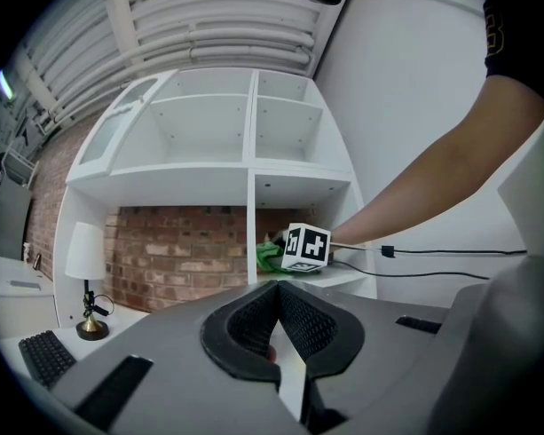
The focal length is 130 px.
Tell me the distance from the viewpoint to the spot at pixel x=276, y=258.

Around 33.6 cm.

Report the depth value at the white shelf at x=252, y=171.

I'd estimate 28.4 cm.

